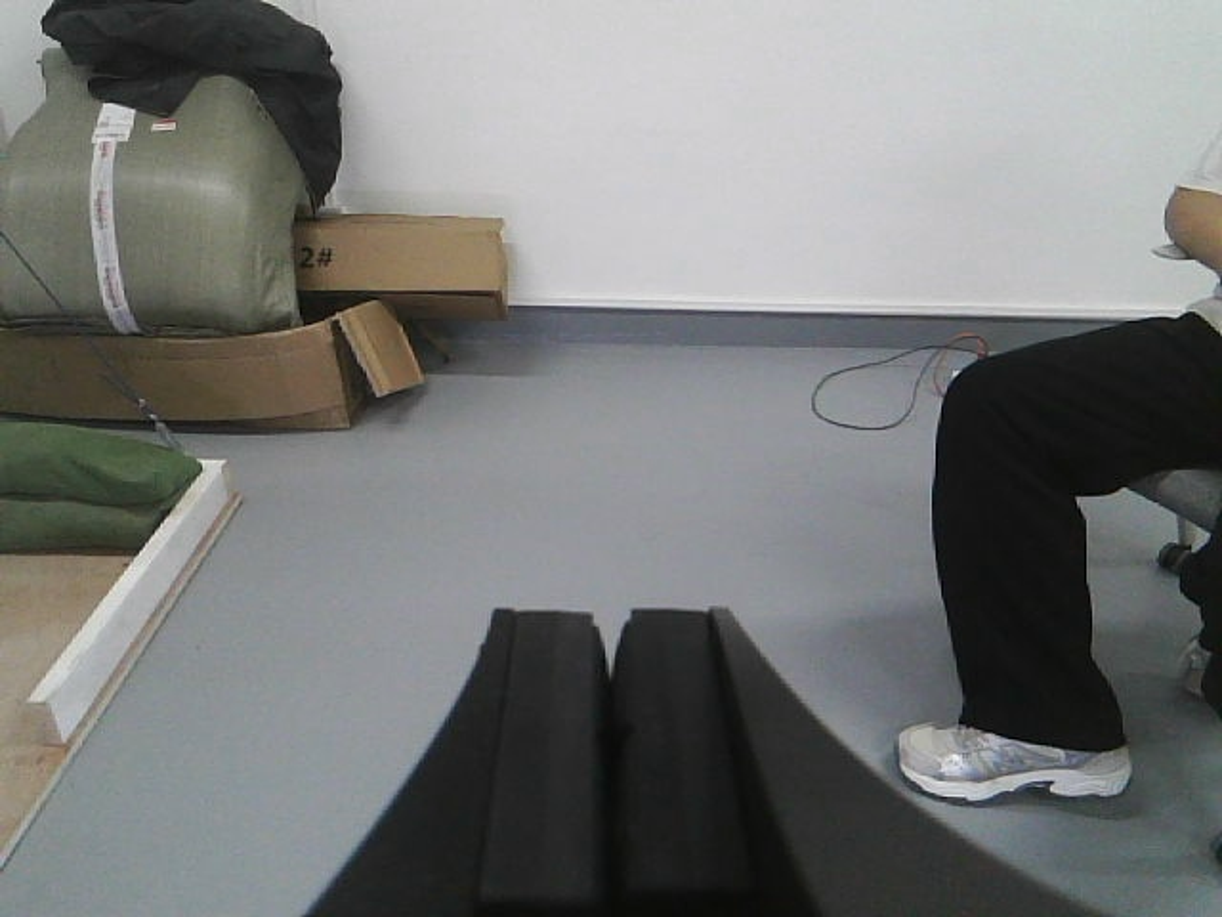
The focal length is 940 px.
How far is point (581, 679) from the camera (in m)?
0.103
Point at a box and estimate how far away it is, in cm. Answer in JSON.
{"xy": [430, 266], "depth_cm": 221.2}
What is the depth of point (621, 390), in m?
2.340
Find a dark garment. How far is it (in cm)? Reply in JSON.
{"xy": [1054, 421], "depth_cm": 116.4}
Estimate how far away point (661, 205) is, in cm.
242.0
